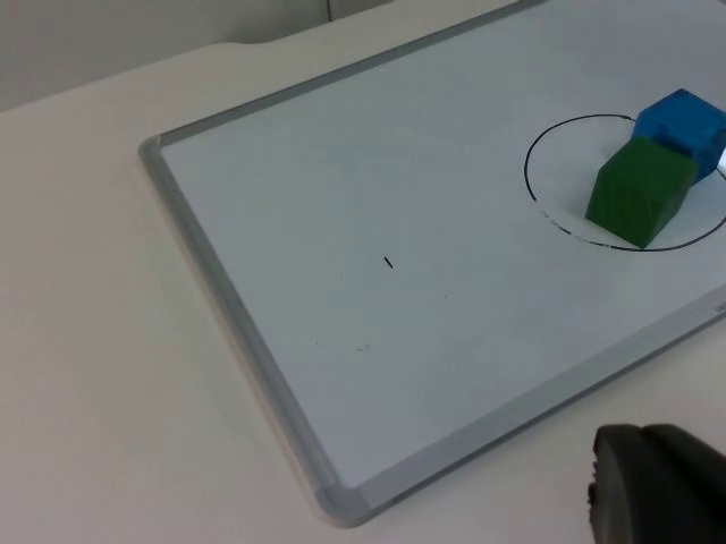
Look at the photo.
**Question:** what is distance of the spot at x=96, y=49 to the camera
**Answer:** 67.8cm

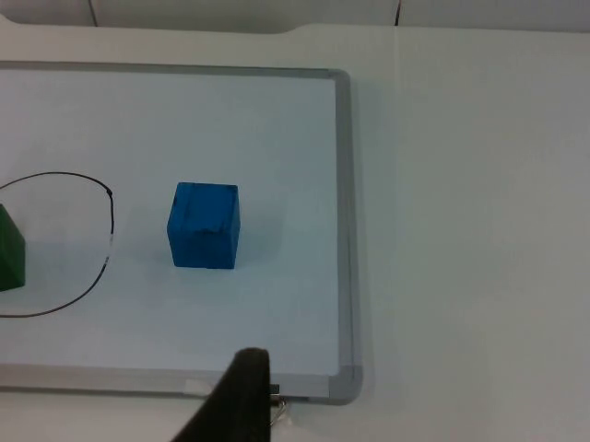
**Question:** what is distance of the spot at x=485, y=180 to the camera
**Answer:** 53.8cm

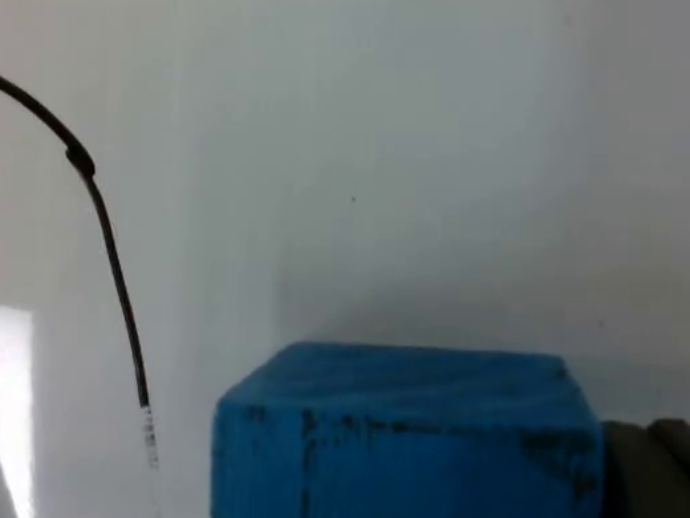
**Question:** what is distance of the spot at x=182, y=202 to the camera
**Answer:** 16.6cm

